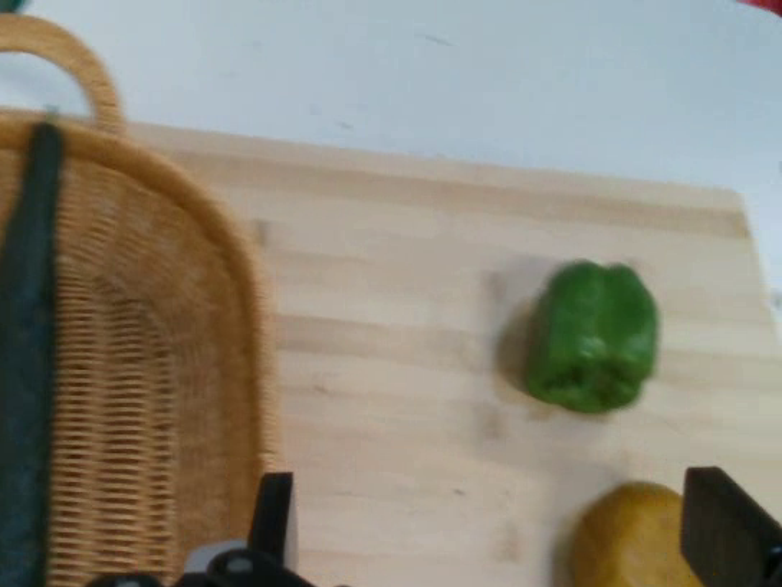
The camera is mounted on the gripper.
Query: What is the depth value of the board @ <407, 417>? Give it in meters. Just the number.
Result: 0.507
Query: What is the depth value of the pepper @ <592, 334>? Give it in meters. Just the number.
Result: 0.477
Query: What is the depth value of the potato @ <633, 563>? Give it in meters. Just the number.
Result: 0.428
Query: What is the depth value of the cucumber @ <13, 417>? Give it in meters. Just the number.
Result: 0.405
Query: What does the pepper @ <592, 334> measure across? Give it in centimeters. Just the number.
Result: 6.7
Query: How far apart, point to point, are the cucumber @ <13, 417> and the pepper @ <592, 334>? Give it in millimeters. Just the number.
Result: 302
